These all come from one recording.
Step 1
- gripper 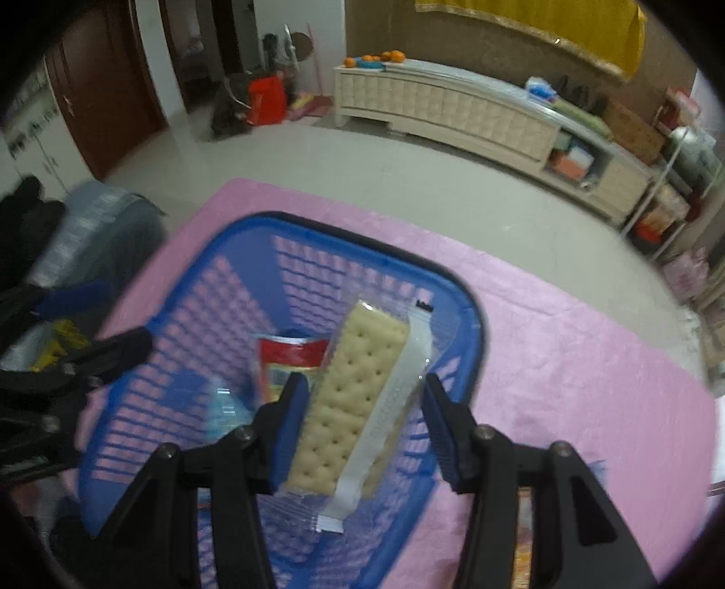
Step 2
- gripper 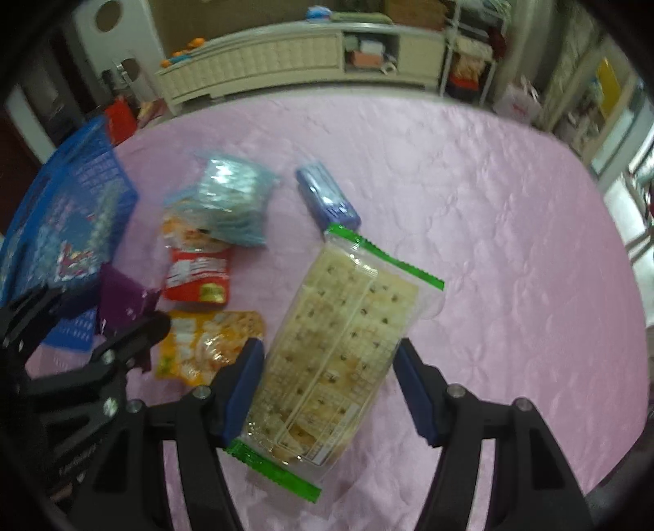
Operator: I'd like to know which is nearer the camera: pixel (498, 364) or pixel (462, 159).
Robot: Pixel (498, 364).
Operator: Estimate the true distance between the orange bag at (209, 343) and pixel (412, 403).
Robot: Roughly 13.1 centimetres.
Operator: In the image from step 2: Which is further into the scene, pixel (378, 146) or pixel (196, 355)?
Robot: Pixel (378, 146).
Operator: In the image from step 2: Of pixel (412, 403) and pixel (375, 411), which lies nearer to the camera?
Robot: Pixel (412, 403).
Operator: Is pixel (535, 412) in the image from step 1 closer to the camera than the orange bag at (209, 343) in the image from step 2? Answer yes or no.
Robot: No.
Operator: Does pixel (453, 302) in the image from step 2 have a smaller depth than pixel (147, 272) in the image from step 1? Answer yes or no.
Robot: Yes.
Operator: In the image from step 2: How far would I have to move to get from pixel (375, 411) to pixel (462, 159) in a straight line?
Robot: Roughly 27.0 centimetres.
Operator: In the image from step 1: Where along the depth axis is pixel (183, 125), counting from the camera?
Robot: Roughly 163.5 centimetres.
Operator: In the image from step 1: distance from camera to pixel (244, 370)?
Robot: Roughly 23.0 centimetres.
